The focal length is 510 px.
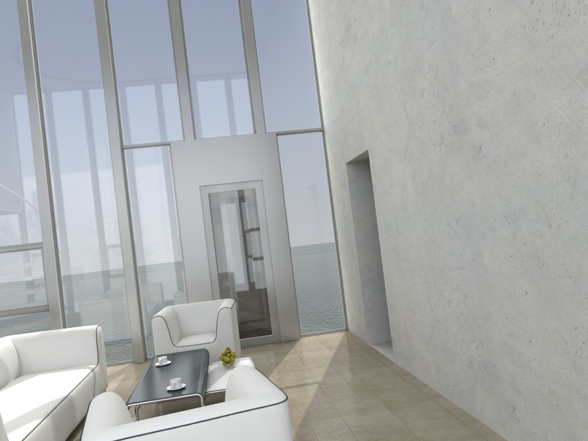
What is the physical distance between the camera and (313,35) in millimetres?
6809

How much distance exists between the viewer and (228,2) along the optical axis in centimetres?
673

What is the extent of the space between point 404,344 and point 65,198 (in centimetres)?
444

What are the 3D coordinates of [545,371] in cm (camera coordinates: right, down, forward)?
(127, 76, 256)

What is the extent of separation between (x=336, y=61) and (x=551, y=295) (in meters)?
4.06

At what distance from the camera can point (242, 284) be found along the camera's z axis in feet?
21.4

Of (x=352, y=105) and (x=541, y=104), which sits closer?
(x=541, y=104)

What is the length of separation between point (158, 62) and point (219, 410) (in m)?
5.53

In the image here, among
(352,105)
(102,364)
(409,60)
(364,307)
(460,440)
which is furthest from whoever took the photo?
(364,307)

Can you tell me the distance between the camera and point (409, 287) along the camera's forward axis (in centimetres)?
432

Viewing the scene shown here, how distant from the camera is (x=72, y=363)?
15.6ft

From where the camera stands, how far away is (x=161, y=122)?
258 inches

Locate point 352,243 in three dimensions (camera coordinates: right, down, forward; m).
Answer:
(0.69, 0.27, 6.01)

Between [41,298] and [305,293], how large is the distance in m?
3.28

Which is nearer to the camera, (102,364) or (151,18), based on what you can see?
(102,364)

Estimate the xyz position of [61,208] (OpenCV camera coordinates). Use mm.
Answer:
(-2886, -153, 6328)

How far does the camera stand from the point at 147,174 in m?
6.49

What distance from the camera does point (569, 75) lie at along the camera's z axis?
2.16 meters

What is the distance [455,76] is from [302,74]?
3956 mm

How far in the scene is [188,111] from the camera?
648 cm

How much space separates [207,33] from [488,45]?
476cm

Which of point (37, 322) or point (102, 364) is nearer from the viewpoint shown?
point (102, 364)

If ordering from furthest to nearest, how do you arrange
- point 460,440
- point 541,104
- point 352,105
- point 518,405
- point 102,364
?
point 352,105, point 102,364, point 460,440, point 518,405, point 541,104
